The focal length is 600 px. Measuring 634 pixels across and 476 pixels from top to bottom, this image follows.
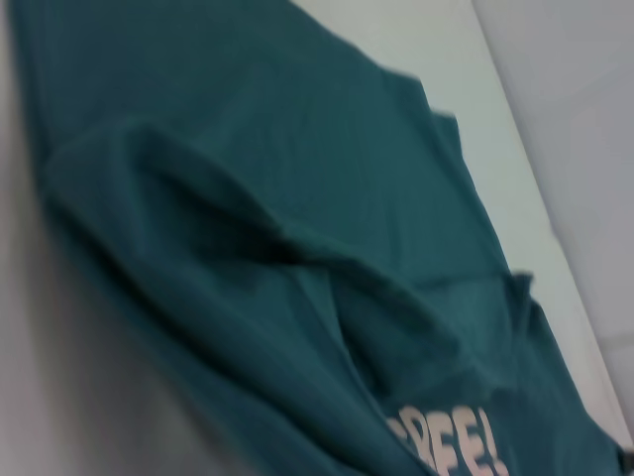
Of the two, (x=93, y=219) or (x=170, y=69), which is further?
(x=170, y=69)

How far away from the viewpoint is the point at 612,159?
0.875 meters

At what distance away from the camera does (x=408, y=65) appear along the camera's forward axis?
64.6 centimetres

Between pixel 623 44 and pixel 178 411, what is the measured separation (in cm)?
90.0

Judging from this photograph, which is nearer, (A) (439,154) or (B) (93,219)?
(B) (93,219)

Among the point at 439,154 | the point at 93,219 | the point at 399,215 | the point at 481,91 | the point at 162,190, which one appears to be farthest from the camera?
the point at 481,91

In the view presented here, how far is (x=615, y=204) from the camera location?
0.862m

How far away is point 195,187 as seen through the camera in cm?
28.9

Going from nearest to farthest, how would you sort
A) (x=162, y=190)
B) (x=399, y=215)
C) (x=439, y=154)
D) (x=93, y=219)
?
1. (x=93, y=219)
2. (x=162, y=190)
3. (x=399, y=215)
4. (x=439, y=154)

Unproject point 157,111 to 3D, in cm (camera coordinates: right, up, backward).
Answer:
(-7.5, 6.4, -29.9)

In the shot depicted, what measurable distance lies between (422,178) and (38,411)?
409 mm

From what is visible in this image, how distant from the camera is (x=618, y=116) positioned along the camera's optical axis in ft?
2.885

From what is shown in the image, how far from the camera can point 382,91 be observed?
55.1 centimetres

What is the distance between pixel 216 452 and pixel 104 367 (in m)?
0.059

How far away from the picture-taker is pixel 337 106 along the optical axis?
464 millimetres

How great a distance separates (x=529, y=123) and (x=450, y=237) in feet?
1.681

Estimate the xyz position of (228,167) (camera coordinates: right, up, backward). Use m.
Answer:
(-0.044, 0.041, -0.326)

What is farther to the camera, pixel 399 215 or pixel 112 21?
pixel 399 215

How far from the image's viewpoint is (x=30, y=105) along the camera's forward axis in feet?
0.803

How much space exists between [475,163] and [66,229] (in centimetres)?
56.1

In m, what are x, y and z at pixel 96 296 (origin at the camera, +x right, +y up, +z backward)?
(-0.083, -0.021, -0.237)

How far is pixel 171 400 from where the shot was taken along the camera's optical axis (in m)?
0.244

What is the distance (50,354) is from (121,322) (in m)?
0.035
